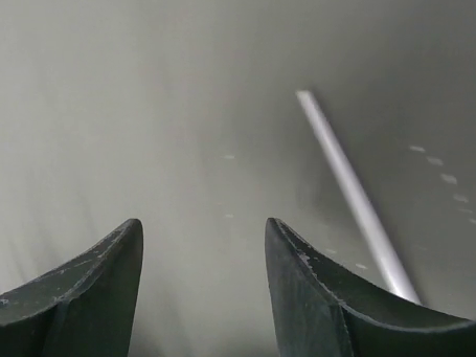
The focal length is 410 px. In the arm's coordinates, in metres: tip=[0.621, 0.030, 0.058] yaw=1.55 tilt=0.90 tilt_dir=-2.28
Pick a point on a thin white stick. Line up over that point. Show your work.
Thin white stick: pixel (386, 259)
Going straight down, the gripper lands at: (253, 202)
Gap right in the picture ≈ 0.056 m
Gap up in the picture ≈ -0.002 m
Picture right, in the arm's axes = (cos(yaw), sin(yaw)) = (cos(1.55), sin(1.55)) = (0.021, 1.000)
Picture up, in the arm's axes = (-sin(yaw), cos(yaw)) = (-1.000, 0.021)
Move = gap right * picture right + gap up * picture up = 0.056 * (0.021, 1.000) + (-0.002) * (-1.000, 0.021) = (0.003, 0.056) m
Goal = tip + move = (0.621, 0.030) + (0.003, 0.056) = (0.624, 0.086) m
Distance to move = sqrt(0.003^2 + 0.056^2) = 0.056 m
Lined up before the move (within 0.02 m)? 0.056 >= 0.02, so no
